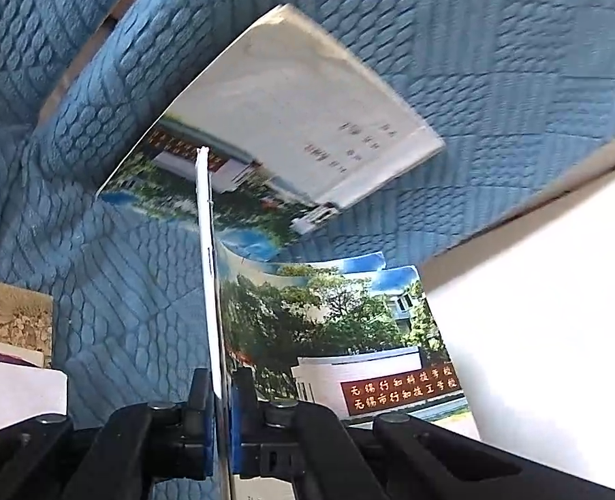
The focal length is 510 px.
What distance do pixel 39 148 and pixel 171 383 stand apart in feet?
0.601

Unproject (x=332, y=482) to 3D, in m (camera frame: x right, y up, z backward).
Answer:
(0.005, -0.036, -0.075)

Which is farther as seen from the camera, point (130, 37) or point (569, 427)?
point (569, 427)

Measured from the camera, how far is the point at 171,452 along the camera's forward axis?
9.2cm

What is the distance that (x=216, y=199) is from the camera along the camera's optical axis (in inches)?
15.01

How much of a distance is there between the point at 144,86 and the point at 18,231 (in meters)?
0.120

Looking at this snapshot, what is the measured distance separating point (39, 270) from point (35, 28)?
149 mm

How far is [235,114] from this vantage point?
31.7cm

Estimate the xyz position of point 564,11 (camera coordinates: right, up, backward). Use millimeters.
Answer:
(178, 157, -286)

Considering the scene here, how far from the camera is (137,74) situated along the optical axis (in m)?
0.273

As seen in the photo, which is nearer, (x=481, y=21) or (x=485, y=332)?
(x=481, y=21)

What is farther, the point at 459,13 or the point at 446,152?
the point at 446,152

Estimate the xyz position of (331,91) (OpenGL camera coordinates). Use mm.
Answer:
(17, 98, -311)

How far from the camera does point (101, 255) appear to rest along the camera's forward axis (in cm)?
32.5

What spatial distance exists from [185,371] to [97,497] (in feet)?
0.939

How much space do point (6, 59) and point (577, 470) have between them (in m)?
0.565

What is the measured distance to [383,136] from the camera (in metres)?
0.355

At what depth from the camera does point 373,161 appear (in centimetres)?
37.4

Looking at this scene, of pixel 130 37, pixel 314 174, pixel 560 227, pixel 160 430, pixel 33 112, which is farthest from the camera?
pixel 560 227

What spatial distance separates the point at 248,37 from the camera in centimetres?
26.5

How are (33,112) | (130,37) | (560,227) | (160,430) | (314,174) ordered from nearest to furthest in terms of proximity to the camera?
1. (160,430)
2. (130,37)
3. (33,112)
4. (314,174)
5. (560,227)

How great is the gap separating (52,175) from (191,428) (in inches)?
10.94

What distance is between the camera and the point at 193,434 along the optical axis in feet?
0.316
